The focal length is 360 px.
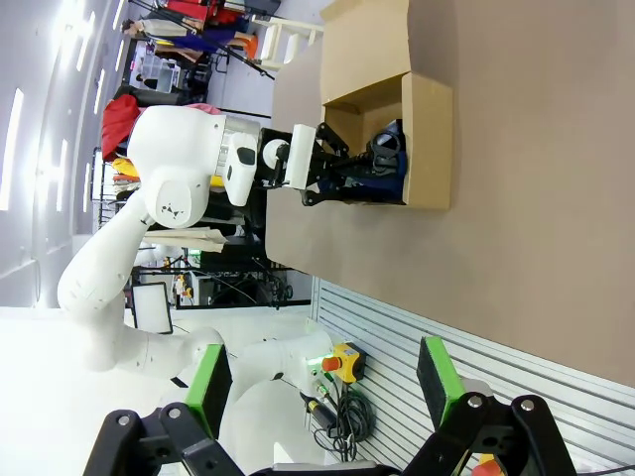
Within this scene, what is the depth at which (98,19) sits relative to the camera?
4.467 metres

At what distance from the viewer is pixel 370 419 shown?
850mm

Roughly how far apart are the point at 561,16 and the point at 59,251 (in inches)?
226.86

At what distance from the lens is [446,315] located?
48.9 centimetres

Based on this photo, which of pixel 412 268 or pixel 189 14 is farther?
pixel 189 14

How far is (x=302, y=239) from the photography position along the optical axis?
89.3 centimetres

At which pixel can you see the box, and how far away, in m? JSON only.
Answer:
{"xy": [429, 139], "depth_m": 0.451}

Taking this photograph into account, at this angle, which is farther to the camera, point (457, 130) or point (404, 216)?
point (404, 216)

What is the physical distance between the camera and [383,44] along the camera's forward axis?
0.465 metres

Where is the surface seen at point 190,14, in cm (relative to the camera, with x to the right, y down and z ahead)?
(-144.1, -261.0, 329.5)

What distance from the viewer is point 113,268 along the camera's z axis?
0.495 metres

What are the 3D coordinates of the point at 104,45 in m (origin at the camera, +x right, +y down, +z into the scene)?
(-4.239, -3.969, 5.436)

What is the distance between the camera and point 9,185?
2367 millimetres

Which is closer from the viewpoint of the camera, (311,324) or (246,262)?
(311,324)

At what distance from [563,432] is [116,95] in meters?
2.326

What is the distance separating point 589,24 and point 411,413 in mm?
783

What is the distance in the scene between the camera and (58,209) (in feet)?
13.820

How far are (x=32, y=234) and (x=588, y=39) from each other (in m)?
4.520
